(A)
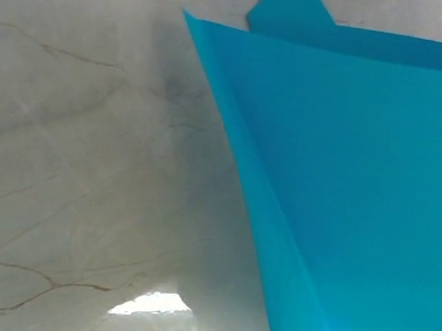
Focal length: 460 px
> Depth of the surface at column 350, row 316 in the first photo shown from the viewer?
about 116 millimetres
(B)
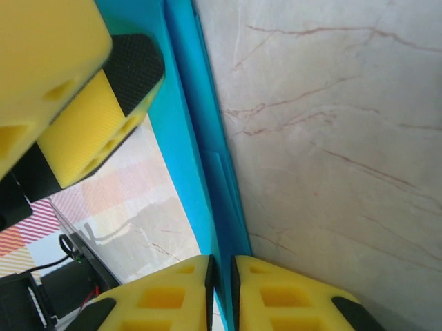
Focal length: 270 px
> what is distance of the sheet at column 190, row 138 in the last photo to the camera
about 90 millimetres
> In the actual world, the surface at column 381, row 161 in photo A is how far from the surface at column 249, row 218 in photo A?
about 37 millimetres
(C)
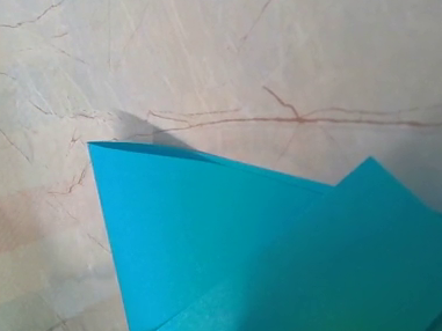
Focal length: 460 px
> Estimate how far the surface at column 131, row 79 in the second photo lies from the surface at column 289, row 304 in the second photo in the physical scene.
about 85 millimetres
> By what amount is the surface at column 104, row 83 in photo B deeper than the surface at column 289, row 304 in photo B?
about 23 millimetres
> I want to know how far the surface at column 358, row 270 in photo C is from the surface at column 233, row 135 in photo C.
about 30 millimetres
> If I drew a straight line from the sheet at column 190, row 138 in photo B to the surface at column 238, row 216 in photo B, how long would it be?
about 30 millimetres
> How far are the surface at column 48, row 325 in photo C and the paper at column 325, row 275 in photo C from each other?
about 164 millimetres
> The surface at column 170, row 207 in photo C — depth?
about 92 millimetres
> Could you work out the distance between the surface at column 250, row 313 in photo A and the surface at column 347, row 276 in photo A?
about 30 millimetres
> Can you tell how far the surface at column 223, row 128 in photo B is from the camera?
about 82 millimetres
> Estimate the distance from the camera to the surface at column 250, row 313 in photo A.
about 124 millimetres
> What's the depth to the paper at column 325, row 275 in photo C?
about 69 millimetres
